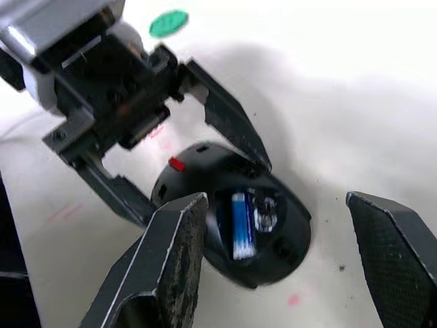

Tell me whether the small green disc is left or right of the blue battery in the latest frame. Left
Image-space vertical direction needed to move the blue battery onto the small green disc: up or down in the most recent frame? Up
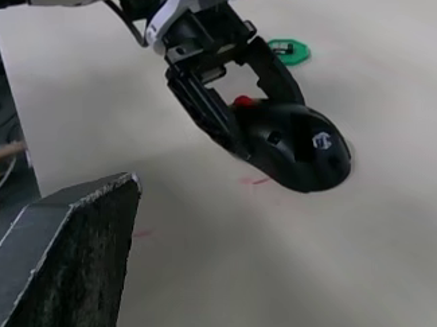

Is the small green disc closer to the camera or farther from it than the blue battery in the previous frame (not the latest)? Farther
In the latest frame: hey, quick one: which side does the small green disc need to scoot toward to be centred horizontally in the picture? Left
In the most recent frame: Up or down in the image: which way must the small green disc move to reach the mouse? Down
